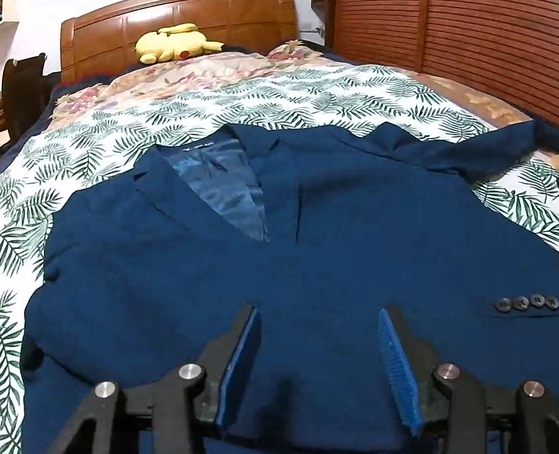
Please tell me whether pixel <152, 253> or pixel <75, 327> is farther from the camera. Pixel <152, 253>, by depth.
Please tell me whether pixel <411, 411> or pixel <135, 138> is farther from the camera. Pixel <135, 138>, by depth.
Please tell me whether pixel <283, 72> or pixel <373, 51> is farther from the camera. Pixel <373, 51>, by depth.
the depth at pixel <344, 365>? Close to 15.2 cm.
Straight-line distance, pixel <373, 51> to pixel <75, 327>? approx 140.4 cm
